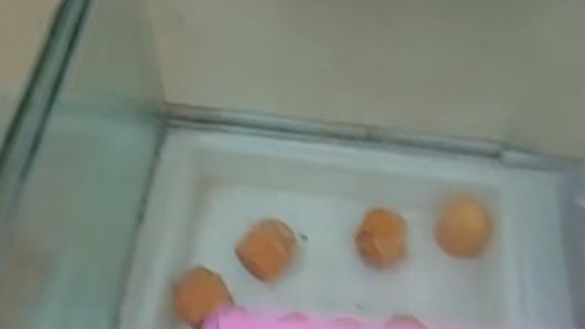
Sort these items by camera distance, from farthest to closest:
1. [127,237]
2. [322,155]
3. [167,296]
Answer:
[322,155]
[127,237]
[167,296]

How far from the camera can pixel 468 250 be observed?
81.7 centimetres

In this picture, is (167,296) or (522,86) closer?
(167,296)

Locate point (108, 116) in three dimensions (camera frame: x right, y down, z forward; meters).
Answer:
(-0.199, -0.052, 0.788)

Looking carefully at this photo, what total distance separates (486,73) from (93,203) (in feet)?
1.645

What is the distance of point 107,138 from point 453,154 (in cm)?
41.6

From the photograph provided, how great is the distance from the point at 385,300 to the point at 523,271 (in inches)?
5.98

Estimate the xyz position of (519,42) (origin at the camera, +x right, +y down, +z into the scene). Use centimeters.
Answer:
(26.8, -14.4, 85.6)

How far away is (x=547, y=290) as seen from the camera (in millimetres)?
786

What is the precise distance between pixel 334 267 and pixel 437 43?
0.325 meters

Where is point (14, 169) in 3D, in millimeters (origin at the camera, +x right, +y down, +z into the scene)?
(-186, 3, 491)

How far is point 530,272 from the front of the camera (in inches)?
31.18

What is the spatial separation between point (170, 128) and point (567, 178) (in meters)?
0.480

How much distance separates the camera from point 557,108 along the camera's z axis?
854 millimetres

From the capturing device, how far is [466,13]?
0.889 m

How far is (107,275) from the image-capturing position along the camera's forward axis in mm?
780

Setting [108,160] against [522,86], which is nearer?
[108,160]

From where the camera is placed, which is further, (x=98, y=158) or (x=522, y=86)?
(x=522, y=86)

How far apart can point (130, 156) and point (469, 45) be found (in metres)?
0.437

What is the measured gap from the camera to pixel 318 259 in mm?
842

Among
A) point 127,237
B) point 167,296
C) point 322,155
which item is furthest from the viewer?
point 322,155

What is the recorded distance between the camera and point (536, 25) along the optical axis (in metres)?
0.826

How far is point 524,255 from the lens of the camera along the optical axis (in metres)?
0.798
